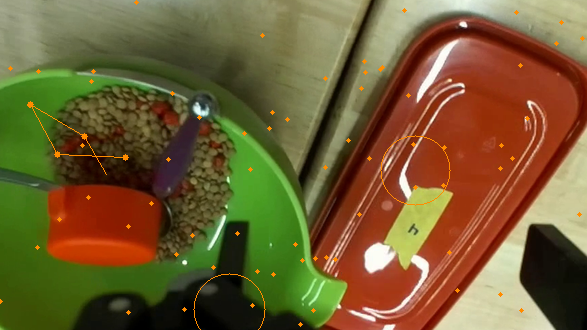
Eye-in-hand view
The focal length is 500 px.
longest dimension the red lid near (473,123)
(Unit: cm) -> 20.8 cm
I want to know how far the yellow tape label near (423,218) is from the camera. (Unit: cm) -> 32.8 cm
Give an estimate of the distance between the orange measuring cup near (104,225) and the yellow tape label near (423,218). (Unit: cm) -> 19.7 cm
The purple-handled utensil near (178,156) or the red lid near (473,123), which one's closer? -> the purple-handled utensil
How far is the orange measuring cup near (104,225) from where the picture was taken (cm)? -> 27.7 cm
